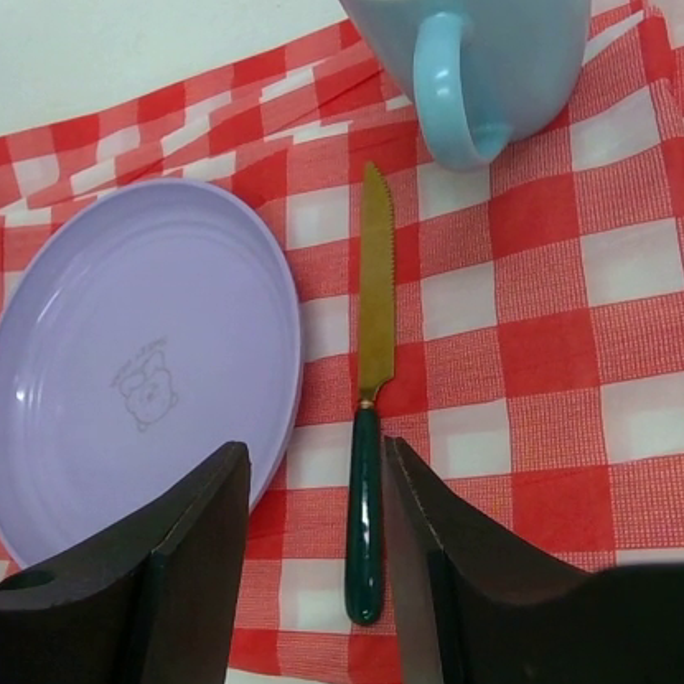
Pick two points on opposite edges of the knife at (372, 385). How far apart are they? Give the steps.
Actual span ≈ 18.5 cm
Edge pixels: (362, 624), (382, 179)
Span in the image = sqrt((382 - 362)^2 + (624 - 179)^2) = 445 px
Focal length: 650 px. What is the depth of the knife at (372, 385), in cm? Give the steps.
Depth = focal length * actual span / span in the image = 650 * 18.5 / 445 = 27.0 cm
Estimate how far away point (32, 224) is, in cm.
38.2
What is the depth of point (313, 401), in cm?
27.9
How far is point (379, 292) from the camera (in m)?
0.28
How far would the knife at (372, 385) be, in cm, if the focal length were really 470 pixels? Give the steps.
Depth = focal length * actual span / span in the image = 470 * 18.5 / 445 = 19.5 cm
